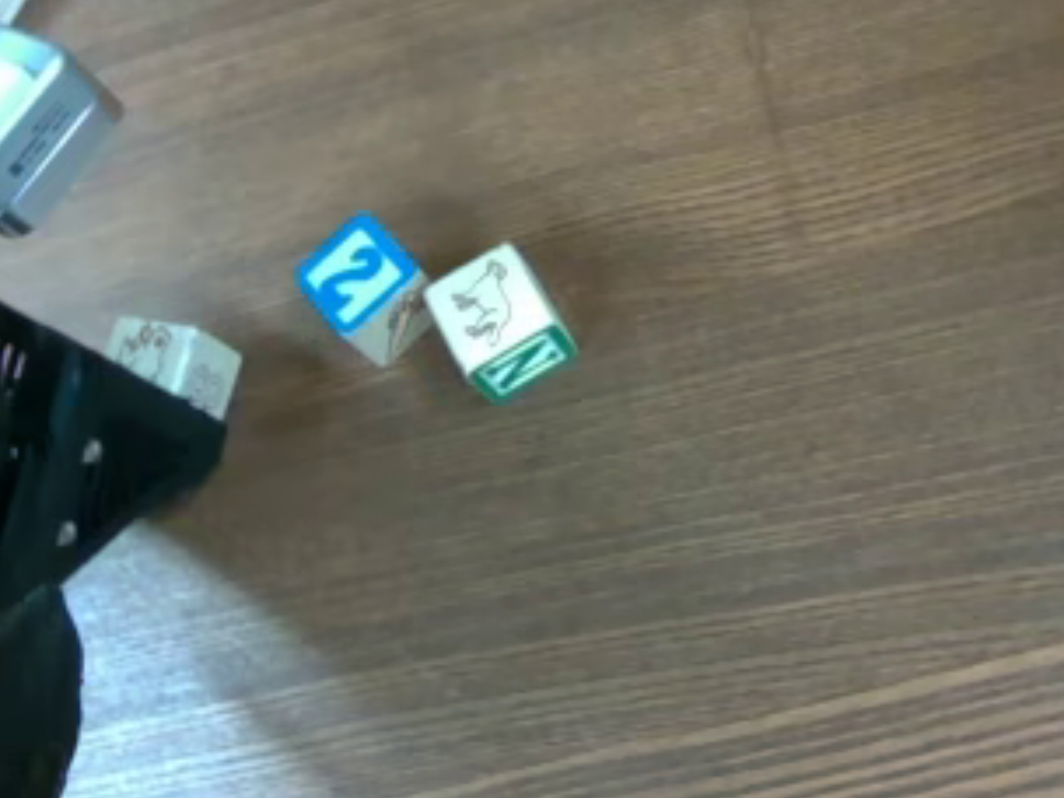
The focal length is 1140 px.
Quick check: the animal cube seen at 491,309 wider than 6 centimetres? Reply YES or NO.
NO
